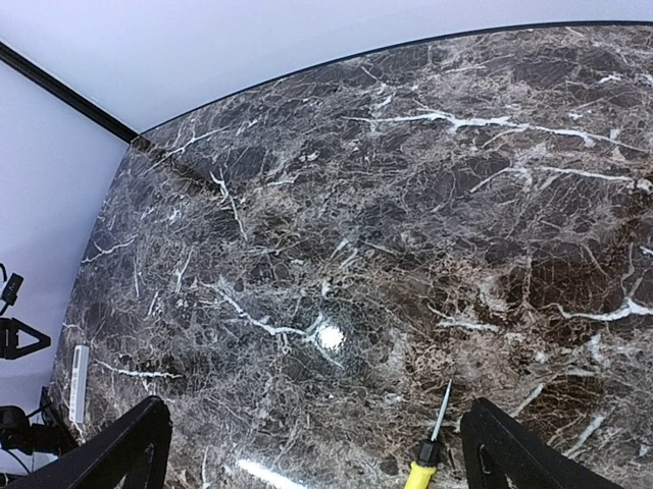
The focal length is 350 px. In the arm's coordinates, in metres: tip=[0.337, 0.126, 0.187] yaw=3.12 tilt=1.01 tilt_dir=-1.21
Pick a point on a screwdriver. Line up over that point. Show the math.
Screwdriver: pixel (422, 469)
Going straight down, the gripper lands at: (440, 406)
Error right in the image: about -0.013 m
Error up in the image: about -0.046 m
Image right, in the arm's axes = (cos(yaw), sin(yaw)) = (cos(3.12), sin(3.12)) = (-1.000, 0.022)
Image up, in the arm's axes = (-sin(yaw), cos(yaw)) = (-0.022, -1.000)
Move = error right * image right + error up * image up = -0.013 * (-1.000, 0.022) + (-0.046) * (-0.022, -1.000) = (0.014, 0.046) m
Target = tip + move = (0.337, 0.126) + (0.014, 0.046) = (0.351, 0.172) m
Distance to move = sqrt(0.014^2 + 0.046^2) = 0.048 m
Already lined up (within 0.02 m)? 0.048 >= 0.02, so no
